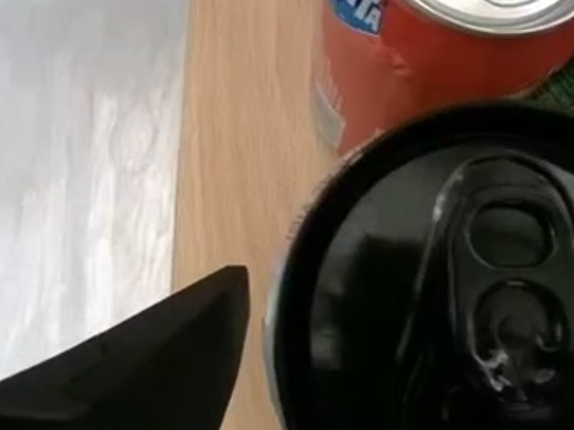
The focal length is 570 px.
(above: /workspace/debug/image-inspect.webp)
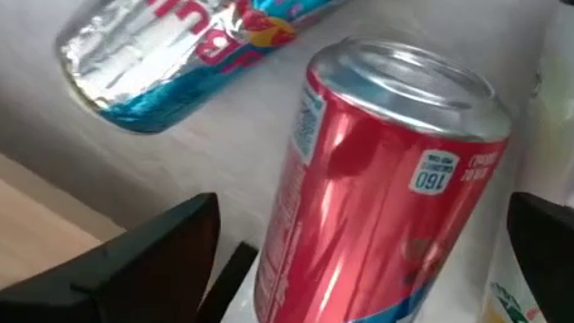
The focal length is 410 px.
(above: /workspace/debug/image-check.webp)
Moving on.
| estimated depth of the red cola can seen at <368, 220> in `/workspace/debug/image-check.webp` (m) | 0.11 |
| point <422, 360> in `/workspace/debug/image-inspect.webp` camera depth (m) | 0.08 |
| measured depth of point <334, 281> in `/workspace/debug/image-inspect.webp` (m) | 0.08 |
